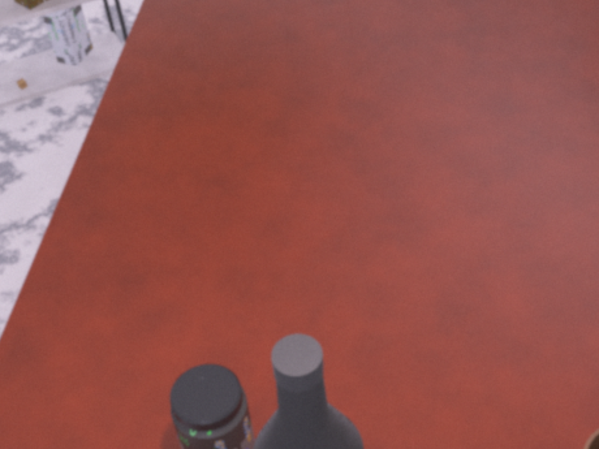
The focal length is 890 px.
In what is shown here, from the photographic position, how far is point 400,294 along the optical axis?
92.7 centimetres

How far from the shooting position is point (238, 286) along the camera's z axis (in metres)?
0.949

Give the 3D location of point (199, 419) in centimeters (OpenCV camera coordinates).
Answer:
(-8.1, 16.0, 72.8)

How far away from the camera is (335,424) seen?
0.567m

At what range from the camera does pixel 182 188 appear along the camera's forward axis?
1059mm

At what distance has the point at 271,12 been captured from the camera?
1.301 meters

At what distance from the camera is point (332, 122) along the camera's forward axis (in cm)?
112.4

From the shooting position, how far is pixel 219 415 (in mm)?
730

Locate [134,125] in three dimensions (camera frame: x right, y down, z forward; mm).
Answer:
(-208, -125, 1144)

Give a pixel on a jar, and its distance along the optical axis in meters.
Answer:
[212, 421], 0.728 meters

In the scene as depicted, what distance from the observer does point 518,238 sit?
97.0cm
